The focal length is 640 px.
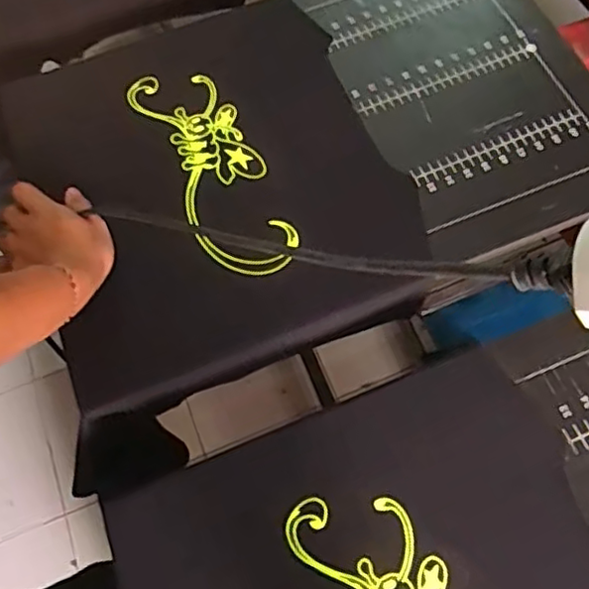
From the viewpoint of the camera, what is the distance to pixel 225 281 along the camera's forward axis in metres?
0.617

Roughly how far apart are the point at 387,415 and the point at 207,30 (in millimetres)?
478

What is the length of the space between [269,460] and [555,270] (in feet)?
1.147

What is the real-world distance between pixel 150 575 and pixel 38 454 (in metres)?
1.135

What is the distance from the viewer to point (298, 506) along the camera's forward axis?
0.523 meters

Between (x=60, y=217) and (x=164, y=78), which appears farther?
(x=164, y=78)

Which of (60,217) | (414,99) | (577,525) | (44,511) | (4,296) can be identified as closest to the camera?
(4,296)

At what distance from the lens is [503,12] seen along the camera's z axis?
0.710 meters

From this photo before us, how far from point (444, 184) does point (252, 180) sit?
195mm

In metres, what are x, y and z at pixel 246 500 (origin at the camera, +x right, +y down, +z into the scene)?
(-0.038, 0.164, 0.524)

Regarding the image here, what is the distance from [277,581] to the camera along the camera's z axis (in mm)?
499

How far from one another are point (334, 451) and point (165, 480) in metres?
0.141

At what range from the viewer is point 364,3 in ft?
2.436

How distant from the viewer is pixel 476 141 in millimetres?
652

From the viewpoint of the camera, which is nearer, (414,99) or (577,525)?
(577,525)

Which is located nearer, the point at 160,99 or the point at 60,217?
the point at 60,217

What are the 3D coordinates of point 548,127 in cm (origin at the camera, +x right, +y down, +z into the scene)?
(26.3, -17.3, 65.3)

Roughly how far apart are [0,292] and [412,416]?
1.089ft

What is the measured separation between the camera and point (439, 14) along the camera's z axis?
0.724 metres

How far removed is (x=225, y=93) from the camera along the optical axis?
0.715 metres

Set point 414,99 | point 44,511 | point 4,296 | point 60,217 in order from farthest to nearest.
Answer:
point 44,511
point 414,99
point 60,217
point 4,296

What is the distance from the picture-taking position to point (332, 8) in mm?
743

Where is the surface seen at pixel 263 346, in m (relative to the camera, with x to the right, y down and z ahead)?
(-0.028, 0.046, 0.579)
